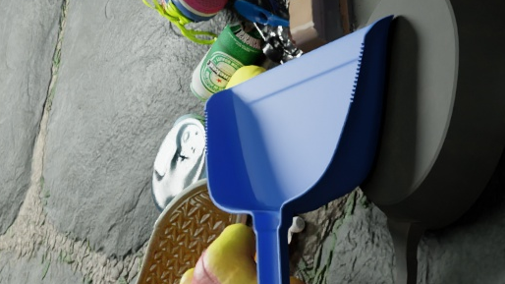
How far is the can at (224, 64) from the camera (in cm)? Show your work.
Opposite edges: (190, 90), (260, 39)
Real span ≈ 10.3 cm
Span in pixels = √((260 - 190)² + (90 - 39)²) = 87 px
Focal length ≈ 900 px
Distance = focal length · real span / span in pixels = 900 · 10.3 / 87 = 106.6 cm
